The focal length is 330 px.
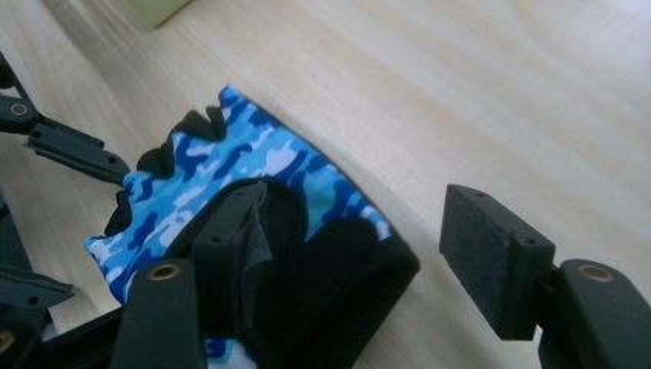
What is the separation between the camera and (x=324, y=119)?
157mm

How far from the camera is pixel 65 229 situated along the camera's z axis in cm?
16.5

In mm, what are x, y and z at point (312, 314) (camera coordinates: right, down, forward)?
(-4, 40, 104)

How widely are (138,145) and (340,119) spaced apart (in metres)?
0.107

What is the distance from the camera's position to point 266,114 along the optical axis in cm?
13.8

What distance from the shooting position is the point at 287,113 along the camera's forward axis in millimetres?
163

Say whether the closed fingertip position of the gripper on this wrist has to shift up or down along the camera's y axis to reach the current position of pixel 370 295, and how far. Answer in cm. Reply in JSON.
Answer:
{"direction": "down", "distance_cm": 3.0}

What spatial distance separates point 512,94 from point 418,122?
0.041 m

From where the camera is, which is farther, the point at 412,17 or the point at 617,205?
the point at 412,17

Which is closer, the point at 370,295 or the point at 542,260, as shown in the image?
the point at 542,260

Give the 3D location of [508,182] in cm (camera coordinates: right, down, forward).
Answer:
(7.2, -0.1, 12.9)

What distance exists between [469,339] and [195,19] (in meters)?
0.220

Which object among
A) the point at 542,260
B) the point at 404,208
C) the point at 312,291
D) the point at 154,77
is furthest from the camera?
the point at 154,77

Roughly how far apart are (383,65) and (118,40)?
0.170 m

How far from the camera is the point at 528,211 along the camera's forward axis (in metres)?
0.124

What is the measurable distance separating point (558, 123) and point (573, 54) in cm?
3.6

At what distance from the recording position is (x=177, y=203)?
12.5 cm

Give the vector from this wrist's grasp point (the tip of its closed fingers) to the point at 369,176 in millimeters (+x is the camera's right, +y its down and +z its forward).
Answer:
(10, -10, 30)

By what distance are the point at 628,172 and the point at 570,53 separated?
0.058 meters

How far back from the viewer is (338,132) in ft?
0.502

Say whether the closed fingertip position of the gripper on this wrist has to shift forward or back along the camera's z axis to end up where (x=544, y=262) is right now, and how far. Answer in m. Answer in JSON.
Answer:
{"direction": "back", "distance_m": 0.047}

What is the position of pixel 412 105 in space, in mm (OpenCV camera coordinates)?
(39, -36, 151)

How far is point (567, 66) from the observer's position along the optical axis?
0.142m

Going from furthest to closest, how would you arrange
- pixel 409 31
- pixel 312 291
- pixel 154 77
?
pixel 154 77 > pixel 409 31 > pixel 312 291

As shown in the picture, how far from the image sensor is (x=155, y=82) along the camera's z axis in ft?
0.624

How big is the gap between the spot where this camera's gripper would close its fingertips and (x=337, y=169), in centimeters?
1.6

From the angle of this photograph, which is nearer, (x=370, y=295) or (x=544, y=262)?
(x=544, y=262)
